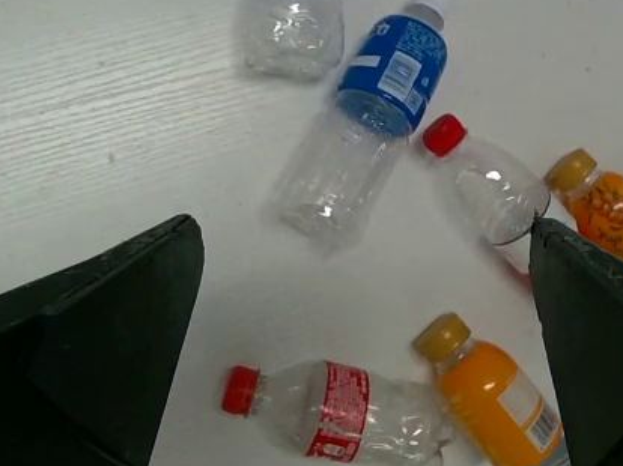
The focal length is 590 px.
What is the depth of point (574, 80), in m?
0.548
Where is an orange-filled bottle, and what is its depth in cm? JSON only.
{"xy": [507, 420], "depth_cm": 41.9}
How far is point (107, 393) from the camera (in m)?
0.101
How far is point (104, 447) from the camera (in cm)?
10.0
